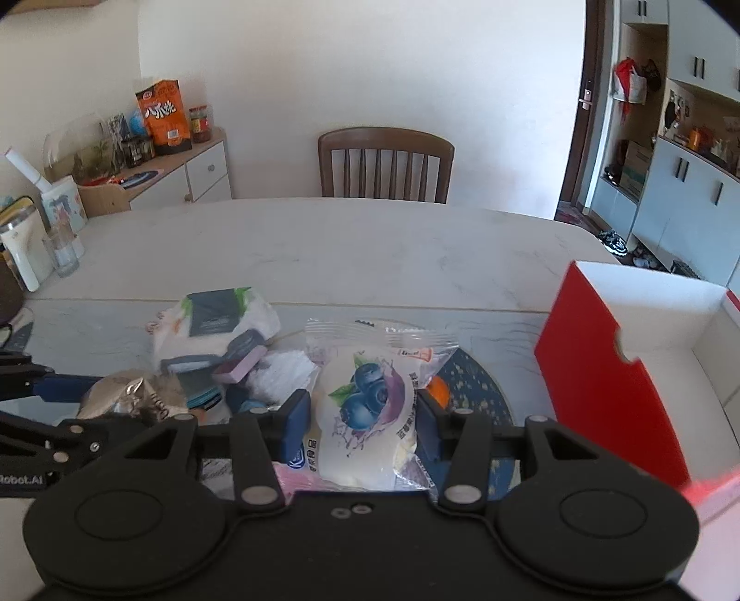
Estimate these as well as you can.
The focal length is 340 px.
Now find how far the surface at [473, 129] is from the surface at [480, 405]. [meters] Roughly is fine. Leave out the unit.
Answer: 1.10
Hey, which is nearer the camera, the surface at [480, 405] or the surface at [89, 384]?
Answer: surface at [89, 384]
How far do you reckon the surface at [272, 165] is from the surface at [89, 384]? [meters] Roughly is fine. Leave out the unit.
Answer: 1.18
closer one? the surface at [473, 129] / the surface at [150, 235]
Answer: surface at [150, 235]
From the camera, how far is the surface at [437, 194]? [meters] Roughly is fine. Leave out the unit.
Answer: 1.10
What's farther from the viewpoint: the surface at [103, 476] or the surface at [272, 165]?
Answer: surface at [272, 165]
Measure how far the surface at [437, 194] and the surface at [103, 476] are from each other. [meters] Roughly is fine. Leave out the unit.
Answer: 1.18
